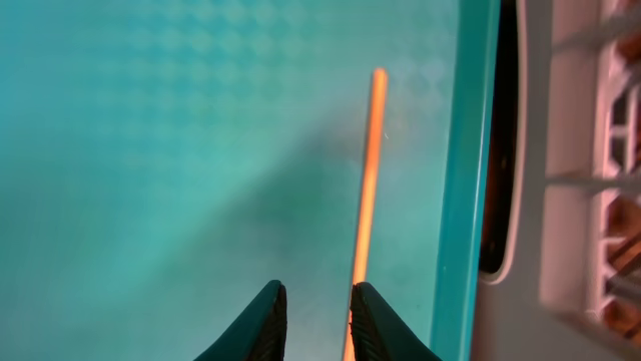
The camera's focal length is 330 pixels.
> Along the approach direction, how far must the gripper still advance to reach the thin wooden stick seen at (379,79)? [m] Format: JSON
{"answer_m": 0.117}
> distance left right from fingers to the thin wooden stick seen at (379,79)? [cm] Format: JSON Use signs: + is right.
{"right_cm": 3.4}
